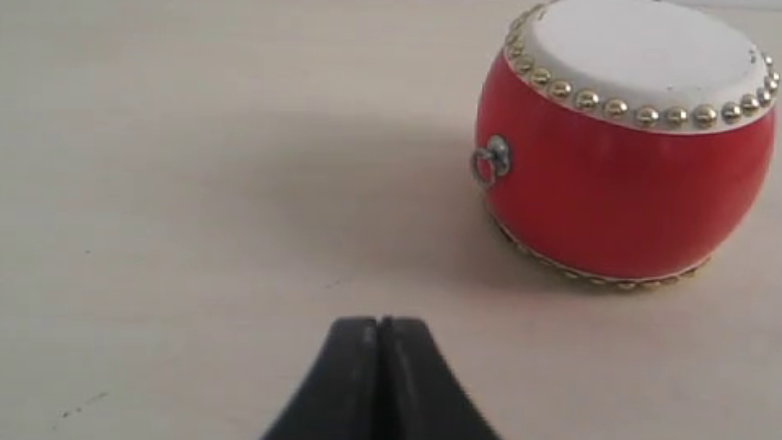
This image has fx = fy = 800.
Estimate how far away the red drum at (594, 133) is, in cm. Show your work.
Actual size ≈ 13.1 cm
Edges: (480, 105), (764, 176)
Size in pixels = √((764 − 480)² + (176 − 105)²) = 293 px
Distance = focal length × actual size ÷ size in pixels = 800 × 13.1 ÷ 293 = 35.8 cm
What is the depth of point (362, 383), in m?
0.094
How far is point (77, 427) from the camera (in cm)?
31.4
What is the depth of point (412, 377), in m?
0.096
